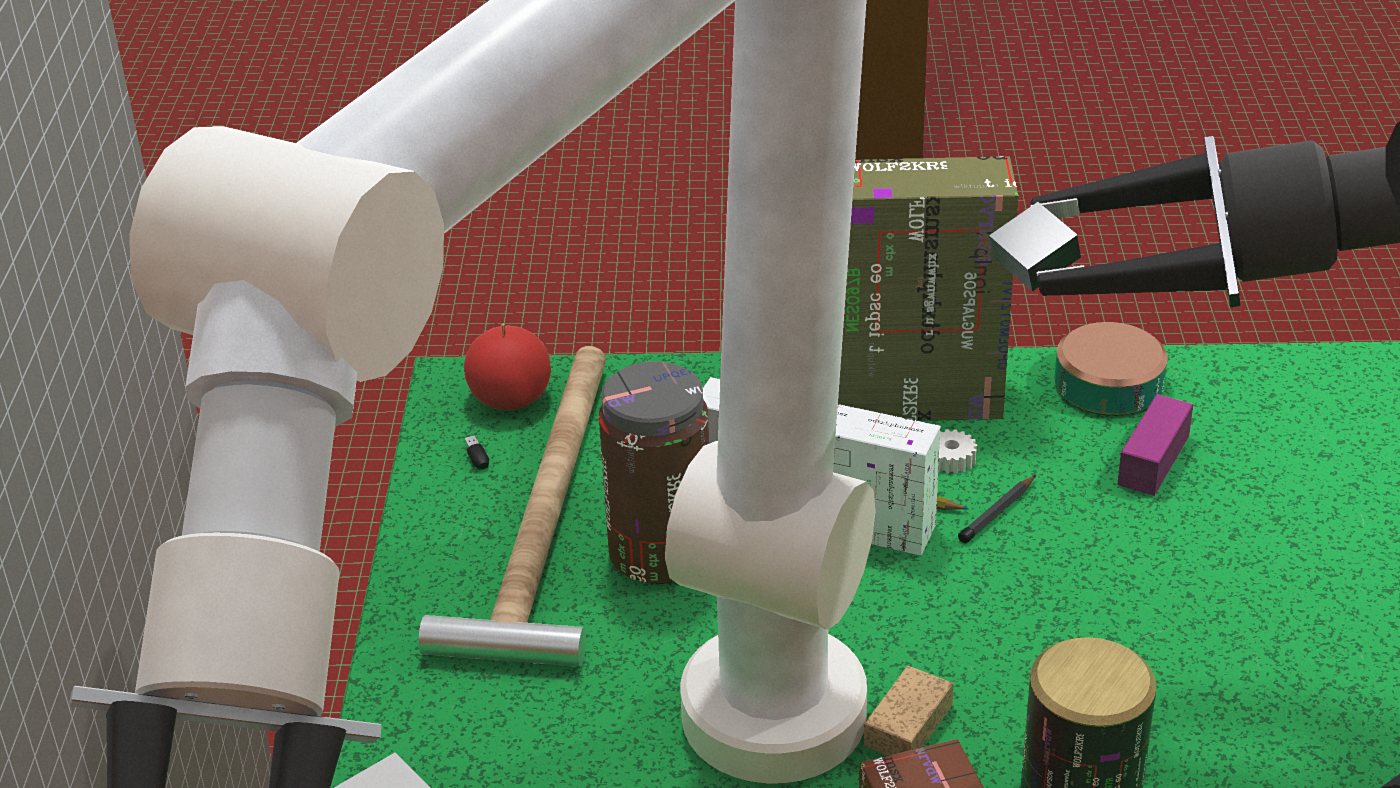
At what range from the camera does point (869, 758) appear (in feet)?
4.46

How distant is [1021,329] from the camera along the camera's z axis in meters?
3.01

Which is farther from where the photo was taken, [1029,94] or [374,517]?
[1029,94]

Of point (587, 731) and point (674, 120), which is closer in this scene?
point (587, 731)

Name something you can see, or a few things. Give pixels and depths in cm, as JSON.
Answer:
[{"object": "can", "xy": [1110, 368], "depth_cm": 163.1}, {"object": "block", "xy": [1155, 444], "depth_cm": 155.9}]

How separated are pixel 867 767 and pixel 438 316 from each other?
6.104 feet

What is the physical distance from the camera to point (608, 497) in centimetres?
147.3

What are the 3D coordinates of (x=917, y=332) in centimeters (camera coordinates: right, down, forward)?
(16.3, -4.6, 159.3)

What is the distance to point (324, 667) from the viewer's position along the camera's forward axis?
2.788 feet

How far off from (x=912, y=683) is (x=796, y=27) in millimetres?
481

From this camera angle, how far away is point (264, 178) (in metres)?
0.88

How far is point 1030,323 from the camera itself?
301.7cm

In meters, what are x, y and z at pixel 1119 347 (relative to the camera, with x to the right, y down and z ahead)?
(0.327, -0.036, 1.653)

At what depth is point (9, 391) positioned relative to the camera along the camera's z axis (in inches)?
52.83

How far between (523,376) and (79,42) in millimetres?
406

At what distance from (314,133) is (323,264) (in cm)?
9.1

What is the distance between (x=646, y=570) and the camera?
148.7 cm
